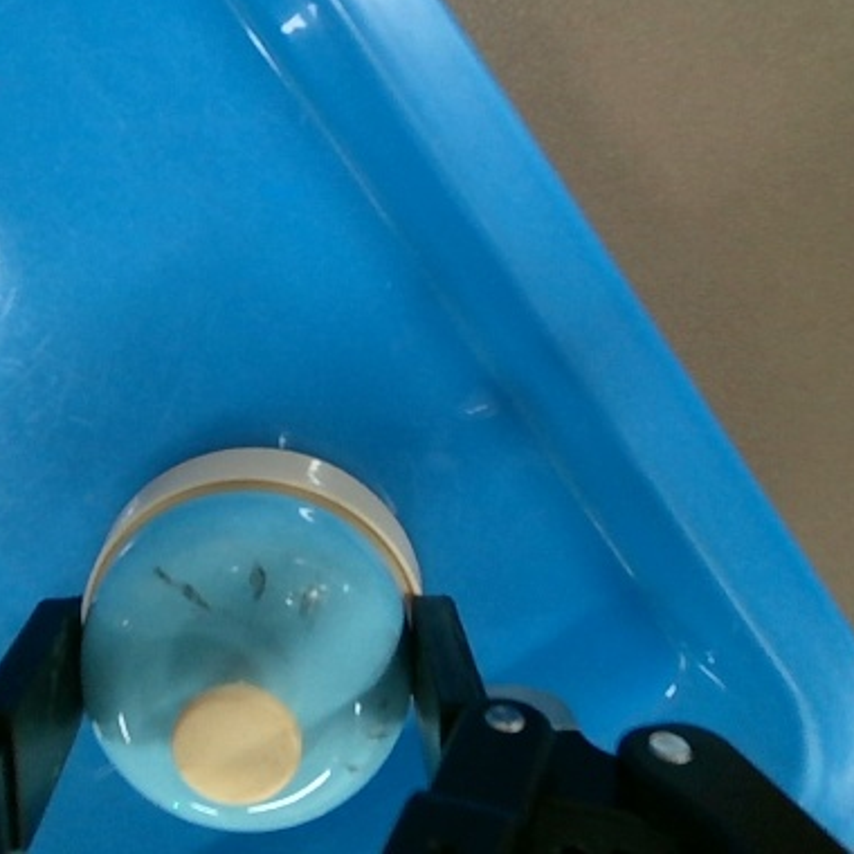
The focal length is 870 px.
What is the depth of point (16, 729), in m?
0.120
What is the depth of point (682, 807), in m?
0.094
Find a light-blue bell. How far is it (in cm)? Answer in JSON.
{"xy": [250, 643], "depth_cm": 13.3}
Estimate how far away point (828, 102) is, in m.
0.153
